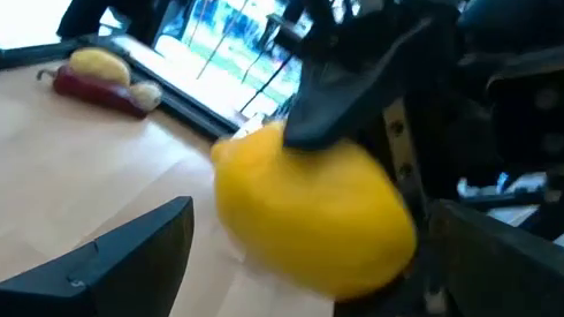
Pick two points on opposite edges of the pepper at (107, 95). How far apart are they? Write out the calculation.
True span ≈ 14.6 cm
Opposite edges: (40, 71), (145, 109)
Span in pixels = √((145 - 40)² + (109 - 71)²) = 112 px
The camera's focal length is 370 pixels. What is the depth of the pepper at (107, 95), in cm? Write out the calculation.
Distance from the camera = focal length × true span / span in pixels = 370 × 14.6 / 112 = 48.2 cm
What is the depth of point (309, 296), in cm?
42.9
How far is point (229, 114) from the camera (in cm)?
66.2
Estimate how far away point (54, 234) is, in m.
0.328
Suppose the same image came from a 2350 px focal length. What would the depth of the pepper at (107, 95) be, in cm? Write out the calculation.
Distance from the camera = focal length × true span / span in pixels = 2350 × 14.6 / 112 = 306.3 cm
